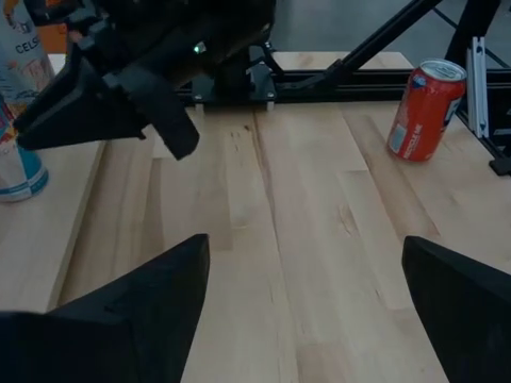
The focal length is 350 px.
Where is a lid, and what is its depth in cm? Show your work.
Pixel: (439, 68)
Edges: (421, 63), (466, 78)
Apparent span = √((466 − 421)² + (78 − 63)²) = 47 px
True span ≈ 5.3 cm
Depth = focal length × true span / apparent span = 350 × 5.3 / 47 = 39.5 cm
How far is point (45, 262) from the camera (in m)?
0.279
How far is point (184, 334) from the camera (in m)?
0.084
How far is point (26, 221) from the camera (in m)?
0.305
